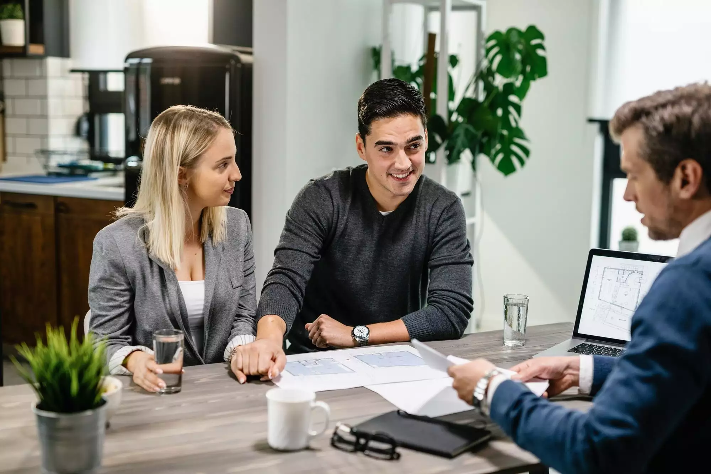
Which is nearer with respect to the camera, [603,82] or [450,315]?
[450,315]

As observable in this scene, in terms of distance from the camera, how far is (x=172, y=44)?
13.0 ft

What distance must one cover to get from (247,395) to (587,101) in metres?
3.18

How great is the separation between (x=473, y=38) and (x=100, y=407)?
384cm

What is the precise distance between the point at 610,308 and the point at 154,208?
1170 mm

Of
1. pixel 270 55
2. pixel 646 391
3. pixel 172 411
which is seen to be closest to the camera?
pixel 646 391

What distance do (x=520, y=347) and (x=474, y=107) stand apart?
6.35ft

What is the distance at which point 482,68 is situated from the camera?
156 inches

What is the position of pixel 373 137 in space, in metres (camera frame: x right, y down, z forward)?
(0.05, -0.28, 2.20)

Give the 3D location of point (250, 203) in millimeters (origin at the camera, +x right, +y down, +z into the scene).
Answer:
(-489, -154, 3609)

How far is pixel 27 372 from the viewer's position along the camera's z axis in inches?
47.4

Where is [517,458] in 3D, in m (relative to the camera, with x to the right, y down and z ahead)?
(0.26, 0.36, 1.27)

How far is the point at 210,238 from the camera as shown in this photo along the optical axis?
205cm

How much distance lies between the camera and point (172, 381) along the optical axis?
1.52m

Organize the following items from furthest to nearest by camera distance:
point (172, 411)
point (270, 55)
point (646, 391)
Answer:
point (270, 55)
point (172, 411)
point (646, 391)

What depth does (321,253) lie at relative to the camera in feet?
7.58

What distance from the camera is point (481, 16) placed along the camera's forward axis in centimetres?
389

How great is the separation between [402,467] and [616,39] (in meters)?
3.37

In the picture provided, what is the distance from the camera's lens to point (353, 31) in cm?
374

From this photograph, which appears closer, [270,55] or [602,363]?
[602,363]

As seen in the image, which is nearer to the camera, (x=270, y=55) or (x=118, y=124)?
(x=270, y=55)

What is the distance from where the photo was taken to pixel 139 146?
3725 mm

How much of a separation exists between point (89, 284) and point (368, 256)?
0.80 m
